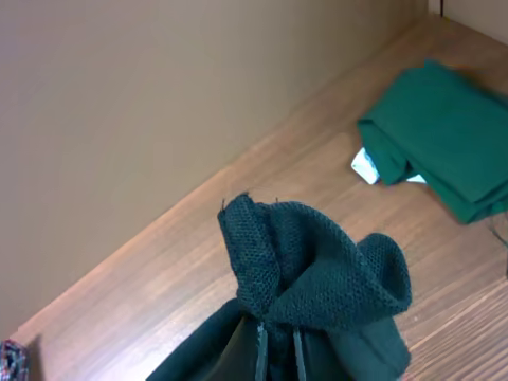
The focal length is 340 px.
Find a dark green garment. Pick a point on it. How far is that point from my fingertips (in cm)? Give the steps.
Where the fingertips would meet: pixel (284, 315), depth: about 9.5 cm
Dark green garment: pixel (450, 131), depth: about 52.5 cm
Forward = object depth - fingertip depth = 52.5 - 9.5 = 43.0 cm
Right of the fingertips: about 25.3 cm
Down from the fingertips: about -12.4 cm
Distance = sqrt(forward^2 + right^2 + down^2) = sqrt(43.0^2 + 25.3^2 + (-12.4)^2) = 51.4 cm
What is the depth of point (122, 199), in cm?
69.9
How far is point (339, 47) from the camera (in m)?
0.702
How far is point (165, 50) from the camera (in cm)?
54.2
